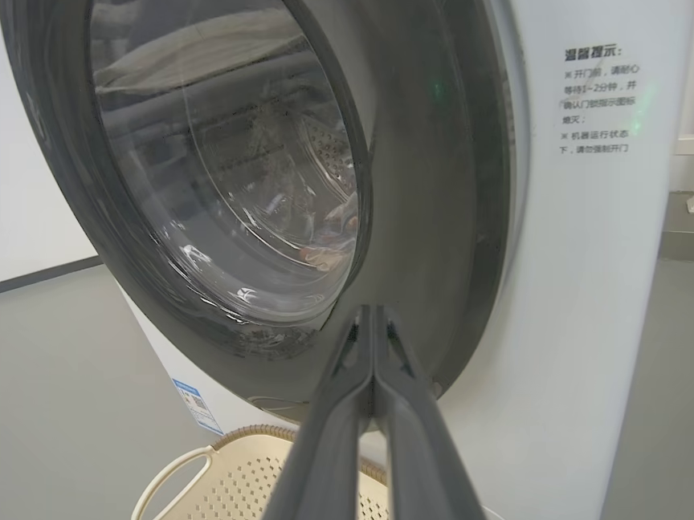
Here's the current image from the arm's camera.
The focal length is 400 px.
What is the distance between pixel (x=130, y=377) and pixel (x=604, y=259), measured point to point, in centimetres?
Approximately 90.2 cm.

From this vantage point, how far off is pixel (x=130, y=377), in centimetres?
Approximately 84.0 cm.

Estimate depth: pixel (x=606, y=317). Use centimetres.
Approximately 20.8 cm.

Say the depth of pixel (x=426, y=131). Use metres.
Approximately 0.163 m.

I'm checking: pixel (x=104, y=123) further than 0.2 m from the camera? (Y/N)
Y.

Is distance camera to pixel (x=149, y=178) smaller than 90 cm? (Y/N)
Y.

